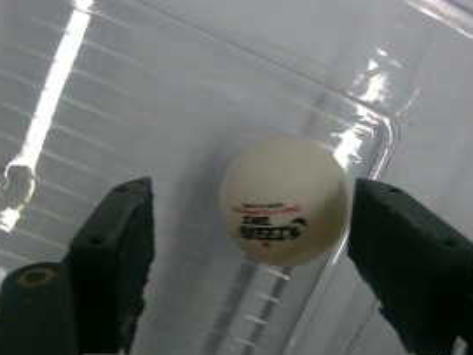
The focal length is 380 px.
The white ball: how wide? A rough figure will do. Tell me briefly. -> Best guess: 4 cm.
